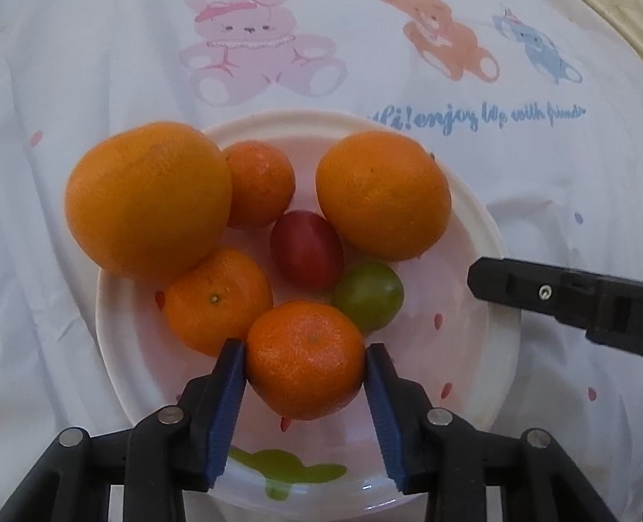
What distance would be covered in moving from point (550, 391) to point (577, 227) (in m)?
0.128

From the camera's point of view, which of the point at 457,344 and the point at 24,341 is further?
the point at 457,344

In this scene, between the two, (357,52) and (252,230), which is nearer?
(252,230)

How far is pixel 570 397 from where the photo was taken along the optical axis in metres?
0.162

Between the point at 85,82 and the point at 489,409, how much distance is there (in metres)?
0.293

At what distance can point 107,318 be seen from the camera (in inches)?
4.59

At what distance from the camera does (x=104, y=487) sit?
0.058 meters

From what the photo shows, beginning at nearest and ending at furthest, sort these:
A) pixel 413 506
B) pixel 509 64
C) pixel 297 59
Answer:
pixel 413 506 < pixel 297 59 < pixel 509 64

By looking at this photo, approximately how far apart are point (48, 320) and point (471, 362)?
20.1 centimetres

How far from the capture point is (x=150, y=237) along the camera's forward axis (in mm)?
98

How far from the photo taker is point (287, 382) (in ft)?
0.332

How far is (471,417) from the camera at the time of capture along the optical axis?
0.440 feet

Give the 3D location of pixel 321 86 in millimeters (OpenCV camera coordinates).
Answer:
(1, -114, 204)

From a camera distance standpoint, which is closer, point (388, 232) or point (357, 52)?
point (388, 232)

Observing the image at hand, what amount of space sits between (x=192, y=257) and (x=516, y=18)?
477 millimetres

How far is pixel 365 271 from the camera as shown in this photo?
150mm

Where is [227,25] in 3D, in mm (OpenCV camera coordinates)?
(-68, -177, 207)

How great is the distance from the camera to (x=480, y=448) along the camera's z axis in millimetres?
64

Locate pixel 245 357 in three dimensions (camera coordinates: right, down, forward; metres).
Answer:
(-0.025, 0.033, 0.111)

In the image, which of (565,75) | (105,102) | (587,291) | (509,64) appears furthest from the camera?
(565,75)

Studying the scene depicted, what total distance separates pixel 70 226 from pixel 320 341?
0.306 feet

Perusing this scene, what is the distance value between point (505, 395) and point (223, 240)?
0.151 meters

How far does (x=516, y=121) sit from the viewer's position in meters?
0.231
